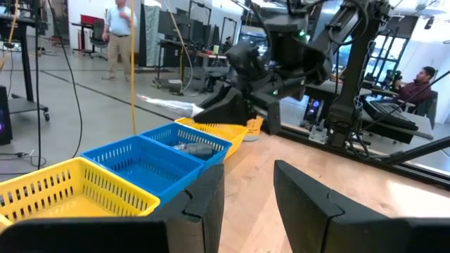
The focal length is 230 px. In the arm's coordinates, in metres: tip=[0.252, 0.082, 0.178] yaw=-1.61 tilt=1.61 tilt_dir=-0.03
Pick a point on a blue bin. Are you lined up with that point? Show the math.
Blue bin: at (162, 169)
Spot straight below the gripper: below the picture
Offset right in the picture ≈ -0.102 m
Offset up in the picture ≈ 0.274 m
Picture right, in the arm's axes = (cos(yaw), sin(yaw)) = (cos(-1.61), sin(-1.61)) = (-0.039, -0.999)
Picture up, in the arm's axes = (-sin(yaw), cos(yaw)) = (0.999, -0.039)
Move = offset right × picture right + offset up × picture up = -0.102 × (-0.039, -0.999) + 0.274 × (0.999, -0.039) = (0.278, 0.091) m
Target = tip + move = (0.252, 0.082) + (0.278, 0.091) = (0.530, 0.173) m
Length of the move = √(0.278² + 0.091²) = 0.293 m
Lined up (within 0.02 m)? 0.293 ≥ 0.02, so no
